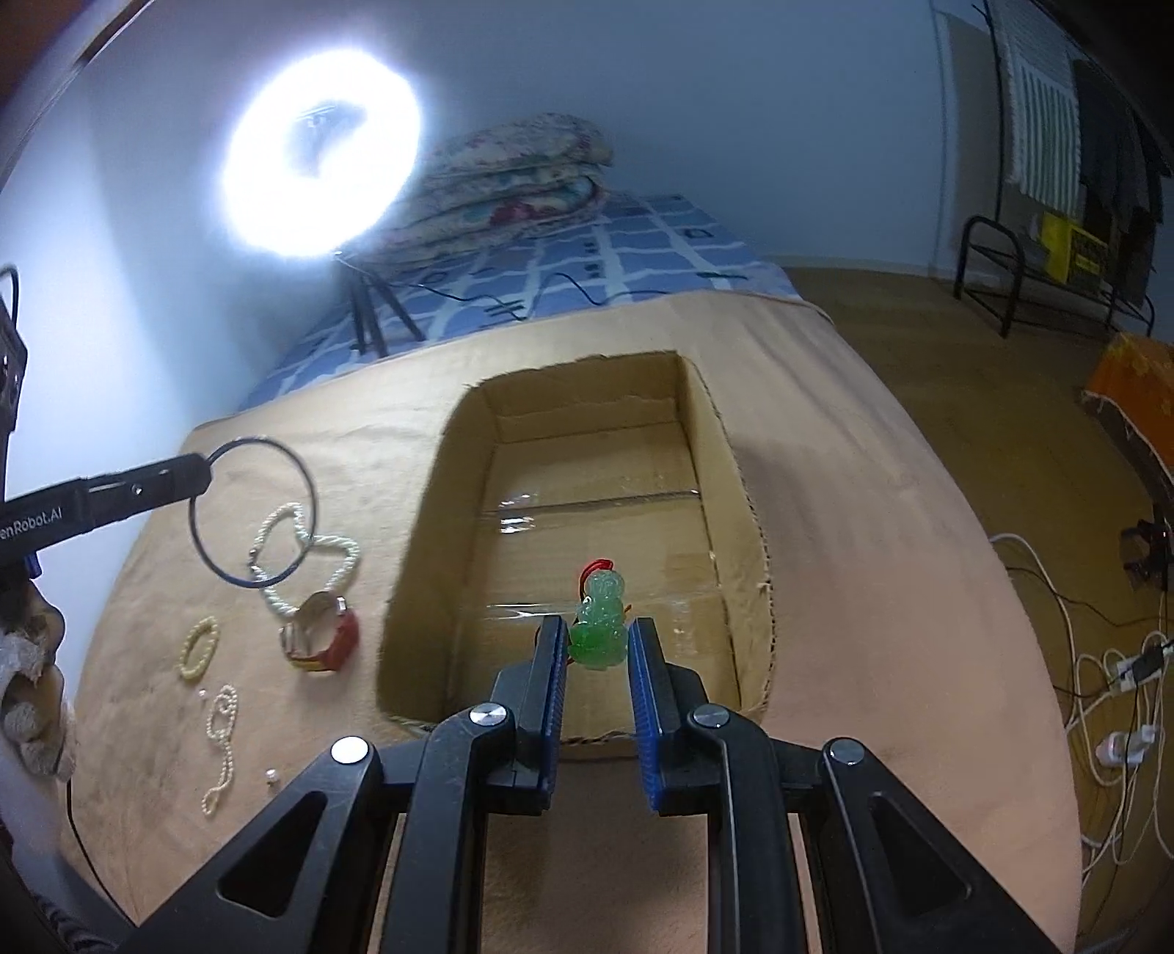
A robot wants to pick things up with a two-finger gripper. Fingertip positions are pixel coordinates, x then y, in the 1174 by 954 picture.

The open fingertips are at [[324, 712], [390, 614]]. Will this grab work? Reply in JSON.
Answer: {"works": false, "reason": "misses"}

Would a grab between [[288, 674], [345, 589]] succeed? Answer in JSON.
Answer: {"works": true}

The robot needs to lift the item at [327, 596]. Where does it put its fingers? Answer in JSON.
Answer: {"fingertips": [[293, 681], [356, 593]]}

